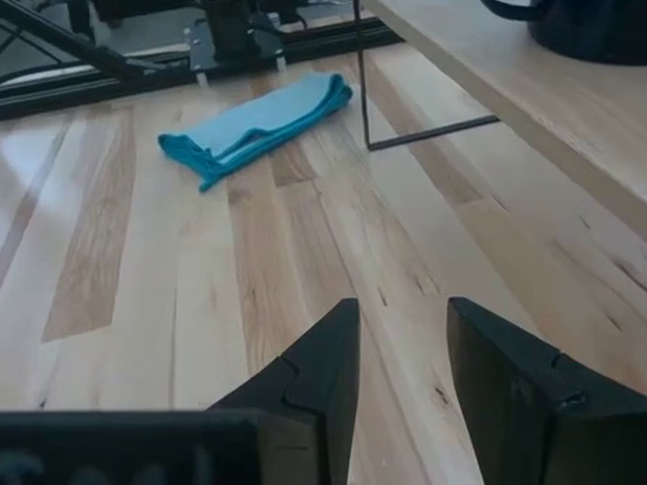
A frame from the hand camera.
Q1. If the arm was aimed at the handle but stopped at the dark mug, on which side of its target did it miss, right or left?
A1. right

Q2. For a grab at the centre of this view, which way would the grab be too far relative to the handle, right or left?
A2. left

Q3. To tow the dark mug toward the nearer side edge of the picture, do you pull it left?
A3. no

